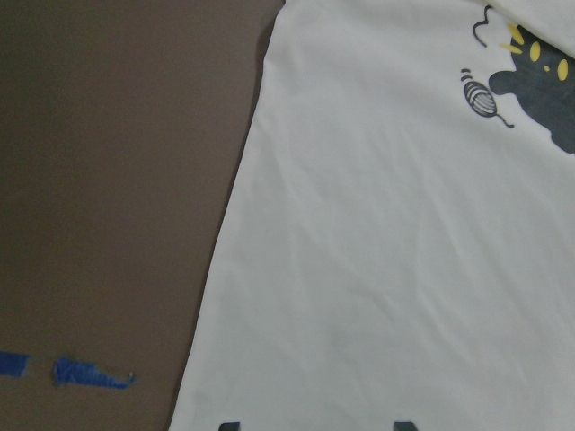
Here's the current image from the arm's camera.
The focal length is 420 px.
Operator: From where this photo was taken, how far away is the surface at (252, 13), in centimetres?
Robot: 25.6 centimetres
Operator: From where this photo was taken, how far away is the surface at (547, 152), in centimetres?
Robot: 31.9 centimetres
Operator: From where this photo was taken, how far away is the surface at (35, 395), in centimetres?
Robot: 19.1 centimetres
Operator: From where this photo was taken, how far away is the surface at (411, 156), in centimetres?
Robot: 27.6 centimetres
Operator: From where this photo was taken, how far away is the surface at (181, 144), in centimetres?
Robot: 22.9 centimetres
